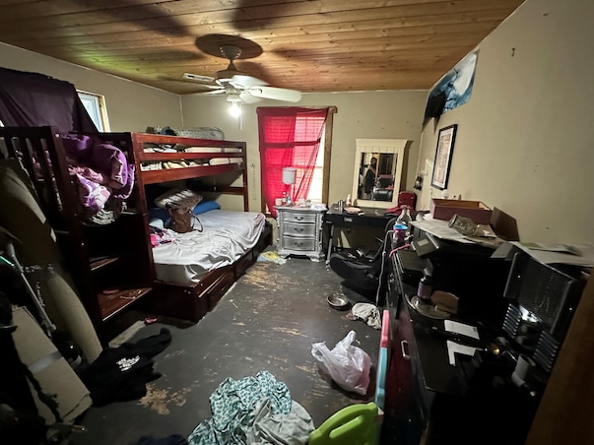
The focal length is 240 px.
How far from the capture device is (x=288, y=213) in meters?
3.55

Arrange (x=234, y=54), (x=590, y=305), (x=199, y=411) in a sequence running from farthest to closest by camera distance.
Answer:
(x=234, y=54), (x=199, y=411), (x=590, y=305)

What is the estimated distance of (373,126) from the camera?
3423 millimetres

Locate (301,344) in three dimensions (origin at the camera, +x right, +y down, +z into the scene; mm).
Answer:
(45, 1012, 2028)

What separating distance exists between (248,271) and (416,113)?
313 centimetres

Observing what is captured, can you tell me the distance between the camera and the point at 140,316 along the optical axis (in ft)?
7.63

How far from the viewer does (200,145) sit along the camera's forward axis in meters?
2.90

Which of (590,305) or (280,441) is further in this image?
(280,441)

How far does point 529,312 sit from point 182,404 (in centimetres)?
185

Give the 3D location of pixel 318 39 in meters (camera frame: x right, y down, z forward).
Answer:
(0.16, -1.33, 1.74)

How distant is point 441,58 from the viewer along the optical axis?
2048mm

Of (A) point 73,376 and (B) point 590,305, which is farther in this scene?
(A) point 73,376

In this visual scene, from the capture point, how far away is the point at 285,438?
126 cm

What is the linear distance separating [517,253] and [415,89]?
3.17 meters

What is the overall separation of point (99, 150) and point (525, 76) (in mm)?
2701

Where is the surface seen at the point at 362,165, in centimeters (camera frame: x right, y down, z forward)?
(97, -84, 354)

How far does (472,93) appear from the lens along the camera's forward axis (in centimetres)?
179

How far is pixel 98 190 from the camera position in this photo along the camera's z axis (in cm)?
172

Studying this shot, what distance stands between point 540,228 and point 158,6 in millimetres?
2261

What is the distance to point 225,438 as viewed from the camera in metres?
1.32

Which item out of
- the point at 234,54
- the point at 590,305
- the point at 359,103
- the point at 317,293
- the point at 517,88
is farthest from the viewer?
the point at 359,103

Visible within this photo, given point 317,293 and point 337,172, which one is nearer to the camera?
point 317,293

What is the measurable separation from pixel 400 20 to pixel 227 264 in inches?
97.3
